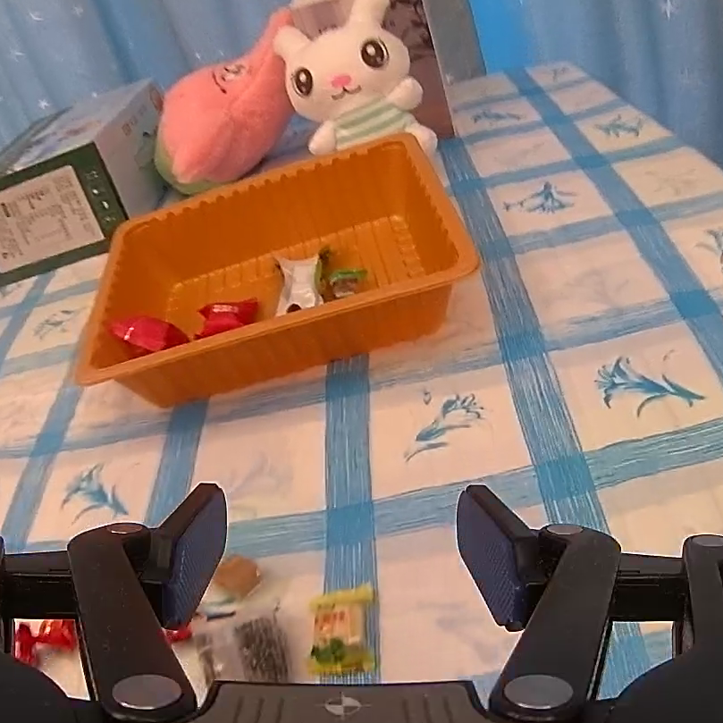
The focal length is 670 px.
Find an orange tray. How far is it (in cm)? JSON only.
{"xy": [255, 370], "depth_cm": 44.6}
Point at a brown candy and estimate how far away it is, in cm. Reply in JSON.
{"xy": [239, 575], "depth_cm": 32.5}
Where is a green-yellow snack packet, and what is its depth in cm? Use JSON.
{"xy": [341, 634], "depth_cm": 28.4}
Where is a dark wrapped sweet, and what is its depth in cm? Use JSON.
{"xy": [259, 647], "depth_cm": 28.1}
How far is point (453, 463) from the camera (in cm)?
36.1
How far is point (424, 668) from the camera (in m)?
0.271
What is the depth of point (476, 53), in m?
0.832
